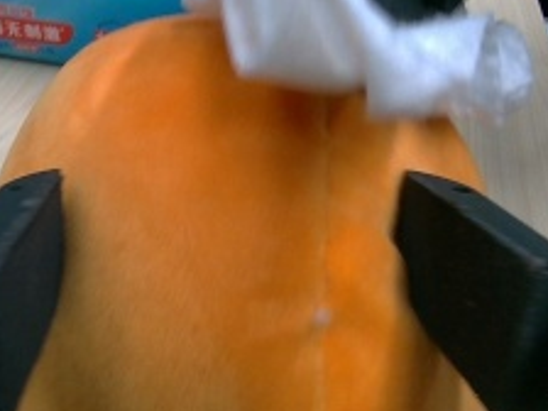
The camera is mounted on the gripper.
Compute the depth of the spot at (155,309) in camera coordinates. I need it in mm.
That's 83 millimeters.
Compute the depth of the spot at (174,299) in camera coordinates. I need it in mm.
That's 84 millimeters.
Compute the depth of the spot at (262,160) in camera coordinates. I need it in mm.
That's 99 millimeters.
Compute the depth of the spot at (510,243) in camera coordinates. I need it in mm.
That's 77 millimeters.
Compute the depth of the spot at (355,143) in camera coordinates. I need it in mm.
That's 101 millimeters.
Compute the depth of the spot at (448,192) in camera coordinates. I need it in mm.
That's 91 millimeters.
